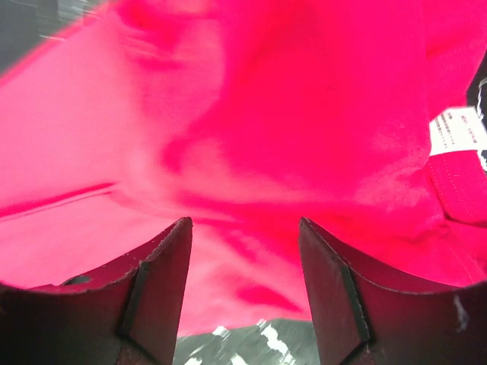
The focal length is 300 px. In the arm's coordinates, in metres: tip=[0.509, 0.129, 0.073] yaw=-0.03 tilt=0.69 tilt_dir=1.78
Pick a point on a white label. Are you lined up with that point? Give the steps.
White label: pixel (457, 129)
Where the gripper would land if lowered straight down: (258, 200)
Error right in the image ~ 0.117 m
Error up in the image ~ 0.046 m
Image right, in the arm's axes = (cos(yaw), sin(yaw)) = (cos(-0.03), sin(-0.03)) = (1.000, -0.030)
Image up, in the arm's axes = (-sin(yaw), cos(yaw)) = (0.030, 1.000)
Move = error right * image right + error up * image up = 0.117 * (1.000, -0.030) + 0.046 * (0.030, 1.000) = (0.118, 0.042) m
Target = tip + move = (0.509, 0.129) + (0.118, 0.042) = (0.627, 0.171) m
Length of the move = sqrt(0.118**2 + 0.042**2) = 0.125 m
Lined up (within 0.02 m)? 0.125 >= 0.02, so no
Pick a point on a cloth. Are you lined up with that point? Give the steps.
Cloth: pixel (244, 117)
Where the gripper would land if lowered straight down: (258, 200)
Error right in the image ~ -0.009 m
Error up in the image ~ 0.053 m
Image right, in the arm's axes = (cos(yaw), sin(yaw)) = (cos(-0.03), sin(-0.03)) = (1.000, -0.030)
Image up, in the arm's axes = (-sin(yaw), cos(yaw)) = (0.030, 1.000)
Move = error right * image right + error up * image up = -0.009 * (1.000, -0.030) + 0.053 * (0.030, 1.000) = (-0.007, 0.053) m
Target = tip + move = (0.509, 0.129) + (-0.007, 0.053) = (0.502, 0.182) m
Length of the move = sqrt((-0.007)**2 + 0.053**2) = 0.053 m
Lined up (within 0.02 m)? 0.053 >= 0.02, so no
